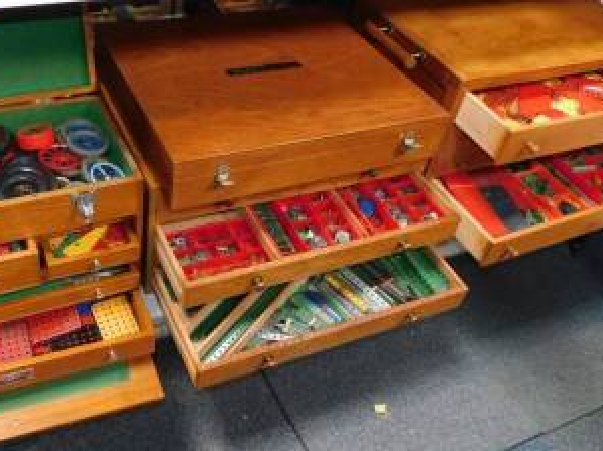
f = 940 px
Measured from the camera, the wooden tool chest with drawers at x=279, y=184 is 1.27 meters away.
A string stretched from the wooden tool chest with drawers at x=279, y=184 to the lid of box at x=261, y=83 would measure 0.15 meters.
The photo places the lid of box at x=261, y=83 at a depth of 1.31 meters.
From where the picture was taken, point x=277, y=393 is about 1.58 meters away.
